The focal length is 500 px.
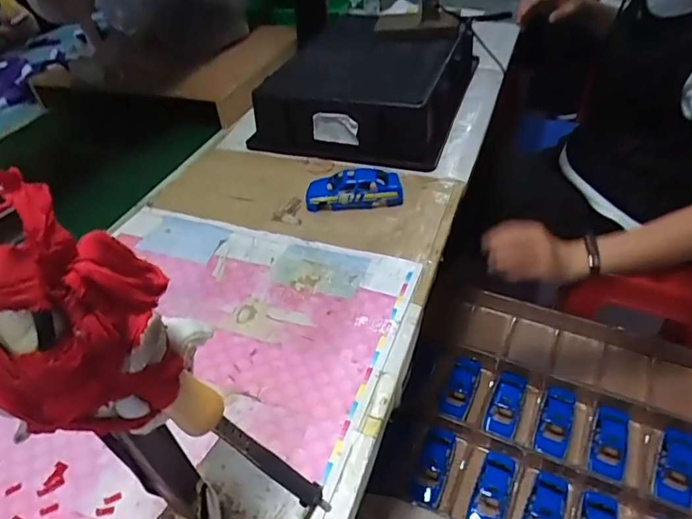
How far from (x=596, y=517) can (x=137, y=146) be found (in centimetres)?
106.7

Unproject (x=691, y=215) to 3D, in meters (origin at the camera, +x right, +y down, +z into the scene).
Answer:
(0.478, -0.062, 0.686)

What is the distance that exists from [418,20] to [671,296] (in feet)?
2.721

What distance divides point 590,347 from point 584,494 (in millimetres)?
339

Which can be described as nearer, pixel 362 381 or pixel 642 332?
pixel 362 381

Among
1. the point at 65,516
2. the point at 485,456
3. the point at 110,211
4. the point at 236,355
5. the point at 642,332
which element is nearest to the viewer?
the point at 65,516

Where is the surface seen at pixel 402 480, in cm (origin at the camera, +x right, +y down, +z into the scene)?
(8.9, 34.6, 77.6)

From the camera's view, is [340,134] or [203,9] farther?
[203,9]

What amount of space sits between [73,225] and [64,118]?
36.2cm

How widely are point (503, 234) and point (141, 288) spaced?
55.3 cm

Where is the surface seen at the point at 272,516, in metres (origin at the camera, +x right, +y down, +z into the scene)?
(-0.056, 0.194, 0.373)

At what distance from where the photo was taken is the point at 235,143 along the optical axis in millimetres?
827

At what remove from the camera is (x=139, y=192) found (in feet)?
3.891

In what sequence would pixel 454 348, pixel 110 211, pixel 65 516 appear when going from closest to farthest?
pixel 65 516 → pixel 454 348 → pixel 110 211

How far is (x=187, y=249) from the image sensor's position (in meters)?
0.636

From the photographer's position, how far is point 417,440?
0.812m

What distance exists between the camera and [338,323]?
1.716 ft

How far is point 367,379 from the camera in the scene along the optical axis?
1.546ft

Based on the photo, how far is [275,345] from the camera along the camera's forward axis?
0.507 meters

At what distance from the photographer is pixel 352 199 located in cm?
66.8

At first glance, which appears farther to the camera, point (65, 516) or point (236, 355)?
point (236, 355)

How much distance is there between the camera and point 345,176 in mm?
669
